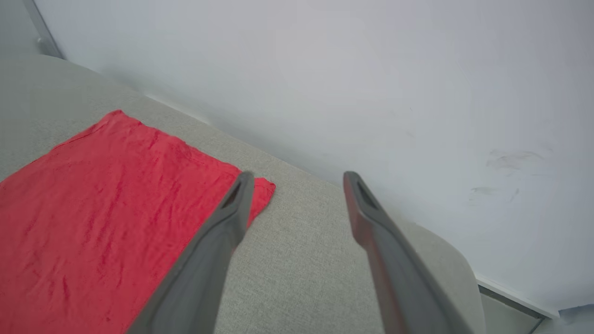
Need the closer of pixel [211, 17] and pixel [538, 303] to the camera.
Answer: pixel [211, 17]
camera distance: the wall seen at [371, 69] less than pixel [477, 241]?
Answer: Yes.
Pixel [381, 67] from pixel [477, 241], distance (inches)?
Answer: 21.0
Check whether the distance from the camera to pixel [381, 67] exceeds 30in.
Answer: No.
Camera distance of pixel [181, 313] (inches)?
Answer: 2.1
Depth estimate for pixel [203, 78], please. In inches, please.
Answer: 23.3
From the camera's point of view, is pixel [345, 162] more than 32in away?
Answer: No.
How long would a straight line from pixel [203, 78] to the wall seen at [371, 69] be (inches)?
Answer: 16.8
